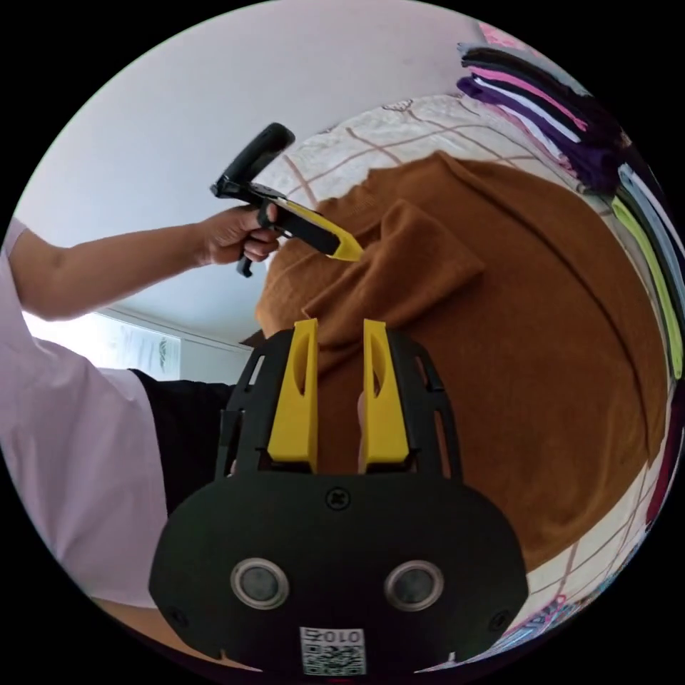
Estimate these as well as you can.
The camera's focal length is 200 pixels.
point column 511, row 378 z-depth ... 17.6 cm
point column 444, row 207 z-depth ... 24.9 cm
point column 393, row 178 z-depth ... 31.1 cm
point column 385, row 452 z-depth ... 6.1 cm
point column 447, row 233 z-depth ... 22.8 cm
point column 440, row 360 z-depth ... 21.6 cm
